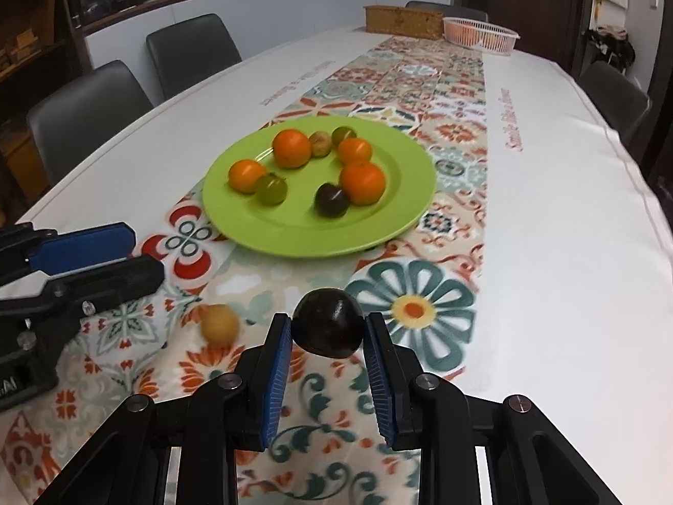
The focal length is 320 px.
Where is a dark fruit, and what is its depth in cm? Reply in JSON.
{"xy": [327, 320], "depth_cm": 11.2}
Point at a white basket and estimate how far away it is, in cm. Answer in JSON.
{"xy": [472, 34], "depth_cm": 73.9}
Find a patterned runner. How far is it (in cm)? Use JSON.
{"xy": [327, 484], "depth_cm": 13.0}
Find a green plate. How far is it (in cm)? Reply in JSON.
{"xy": [287, 229], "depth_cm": 24.4}
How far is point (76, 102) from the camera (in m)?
0.618
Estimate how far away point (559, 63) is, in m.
1.580
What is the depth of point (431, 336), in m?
0.188
